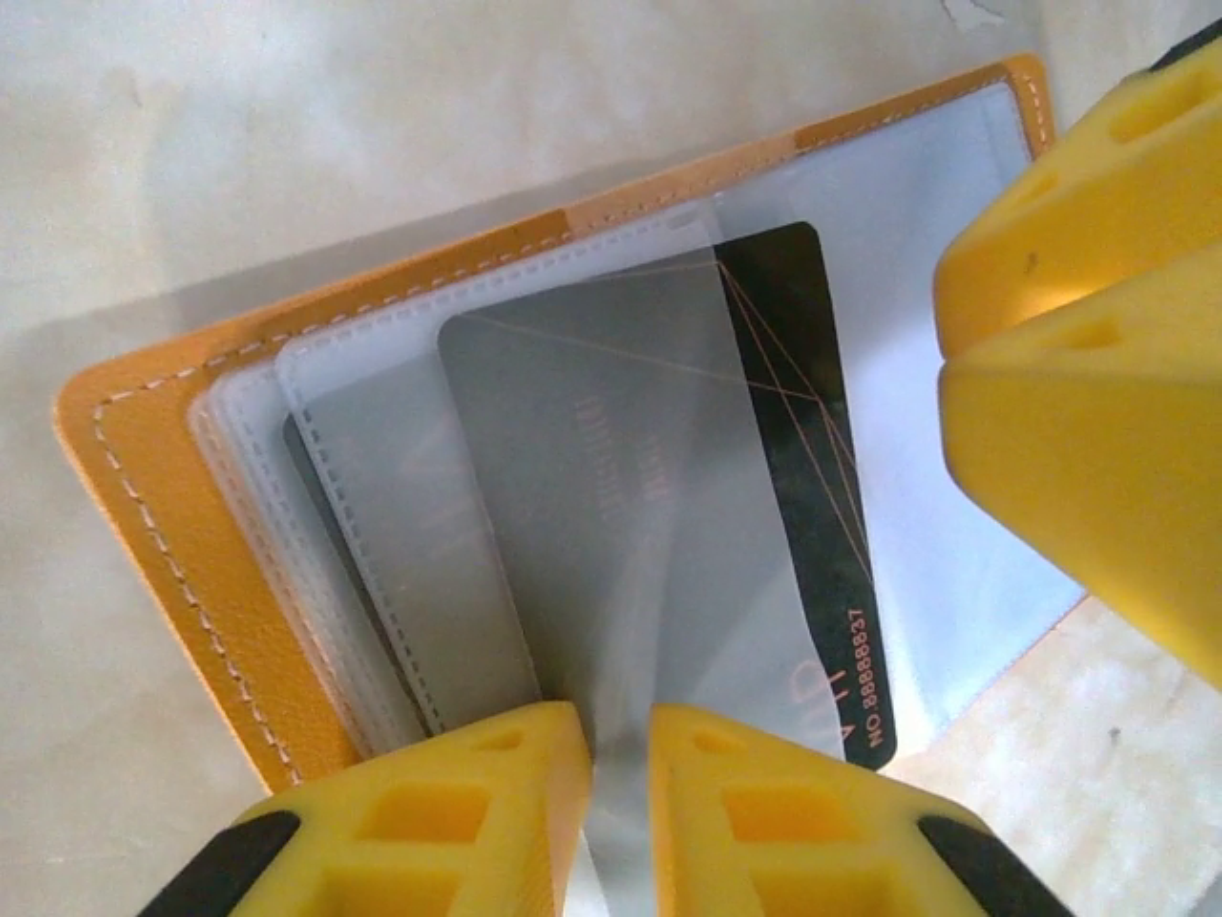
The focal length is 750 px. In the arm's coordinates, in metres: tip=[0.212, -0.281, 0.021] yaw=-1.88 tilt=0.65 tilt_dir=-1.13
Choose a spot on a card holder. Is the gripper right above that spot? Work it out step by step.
Card holder: at (128, 402)
Going straight down, the gripper lands at: (600, 735)
Offset right in the picture ≈ -0.051 m
Offset up in the picture ≈ 0.041 m
Picture right, in the arm's axes = (cos(yaw), sin(yaw)) = (cos(-1.88), sin(-1.88)) = (-0.304, -0.953)
Picture up, in the arm's axes = (-sin(yaw), cos(yaw)) = (0.953, -0.304)
Move = offset right × picture right + offset up × picture up = -0.051 × (-0.304, -0.953) + 0.041 × (0.953, -0.304) = (0.055, 0.036) m
Goal = tip + move = (0.212, -0.281) + (0.055, 0.036) = (0.267, -0.245) m
Distance to move = √(0.055² + 0.036²) = 0.066 m
Lined up (within 0.02 m)? 0.066 ≥ 0.02, so no
